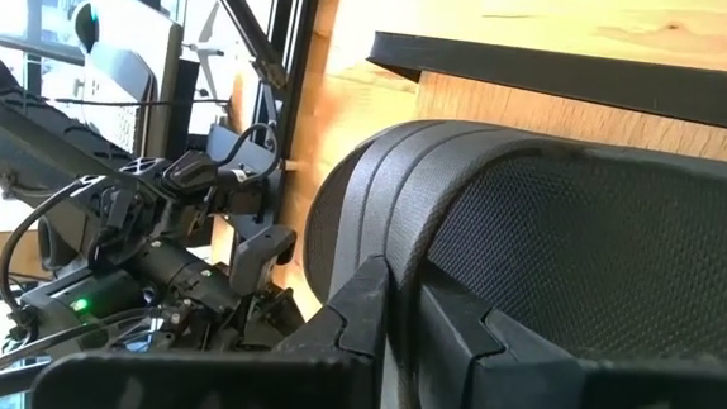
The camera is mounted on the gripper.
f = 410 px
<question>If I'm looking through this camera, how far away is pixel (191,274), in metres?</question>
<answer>Roughly 0.36m.</answer>
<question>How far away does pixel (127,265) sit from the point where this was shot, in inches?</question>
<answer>Roughly 14in.</answer>
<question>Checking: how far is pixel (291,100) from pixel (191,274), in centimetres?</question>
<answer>Just about 23cm.</answer>
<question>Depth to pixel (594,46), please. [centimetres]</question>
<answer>The camera is 26cm from pixel (594,46).</answer>
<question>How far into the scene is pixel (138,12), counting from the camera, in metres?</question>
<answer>Maybe 0.72m.</answer>
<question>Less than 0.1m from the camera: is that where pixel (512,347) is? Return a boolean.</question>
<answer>true</answer>
